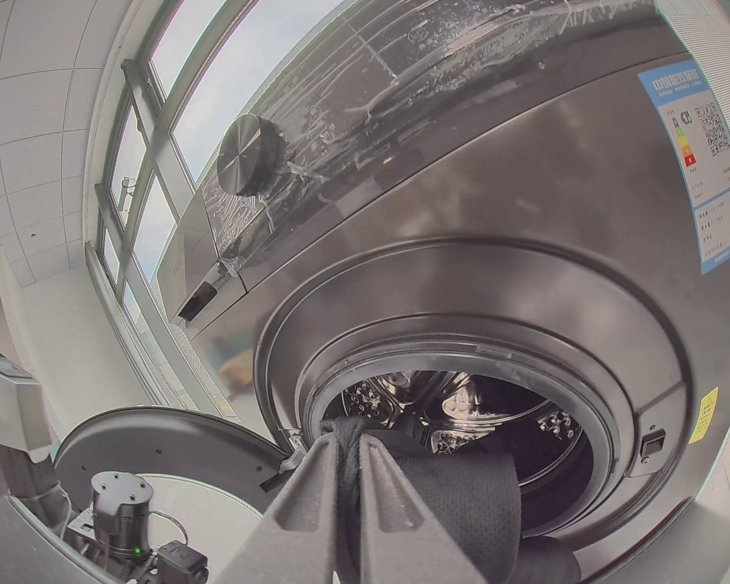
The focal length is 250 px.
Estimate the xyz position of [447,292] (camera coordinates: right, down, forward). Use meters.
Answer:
(0.051, 0.000, 0.151)

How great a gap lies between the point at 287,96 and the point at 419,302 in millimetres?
166

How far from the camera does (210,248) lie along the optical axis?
20.7 centimetres

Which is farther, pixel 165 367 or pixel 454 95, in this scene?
pixel 165 367

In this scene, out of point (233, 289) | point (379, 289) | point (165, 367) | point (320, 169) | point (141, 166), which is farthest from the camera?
point (165, 367)

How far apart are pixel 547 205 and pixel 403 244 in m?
0.081

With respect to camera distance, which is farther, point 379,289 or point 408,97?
point 379,289

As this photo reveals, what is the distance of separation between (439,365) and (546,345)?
0.071 metres

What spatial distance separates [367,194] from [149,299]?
278.2cm

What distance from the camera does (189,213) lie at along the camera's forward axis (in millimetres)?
224

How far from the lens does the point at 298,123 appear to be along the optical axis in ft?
0.452

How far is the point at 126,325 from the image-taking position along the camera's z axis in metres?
2.409

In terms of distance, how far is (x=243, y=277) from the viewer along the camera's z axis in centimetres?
20.6

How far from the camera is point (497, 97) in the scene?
9.5 cm

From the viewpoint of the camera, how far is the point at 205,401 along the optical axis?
6.527 ft

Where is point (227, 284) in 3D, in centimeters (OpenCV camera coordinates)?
(-13.3, -0.9, 21.9)

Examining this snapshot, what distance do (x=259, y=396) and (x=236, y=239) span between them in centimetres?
20.2

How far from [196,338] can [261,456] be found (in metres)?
0.185

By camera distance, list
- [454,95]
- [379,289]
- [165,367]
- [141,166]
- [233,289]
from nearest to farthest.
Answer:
[454,95], [379,289], [233,289], [141,166], [165,367]

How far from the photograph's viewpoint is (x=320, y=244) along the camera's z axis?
16.5 centimetres

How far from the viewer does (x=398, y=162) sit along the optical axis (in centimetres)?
12.6

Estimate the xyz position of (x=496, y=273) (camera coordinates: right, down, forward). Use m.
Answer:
(0.075, -0.011, 0.134)

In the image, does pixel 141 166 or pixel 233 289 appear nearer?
pixel 233 289
